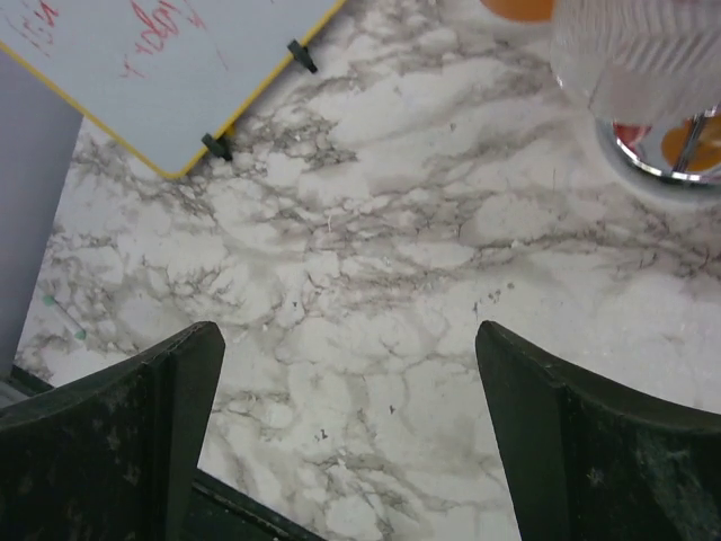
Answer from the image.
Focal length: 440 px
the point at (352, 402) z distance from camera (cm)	43
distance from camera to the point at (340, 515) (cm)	42
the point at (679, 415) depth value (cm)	7
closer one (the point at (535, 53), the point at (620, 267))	point at (620, 267)
